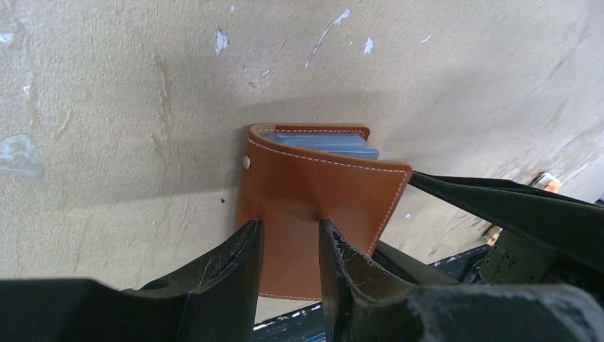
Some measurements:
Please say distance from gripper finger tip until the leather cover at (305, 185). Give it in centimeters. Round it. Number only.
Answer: 2
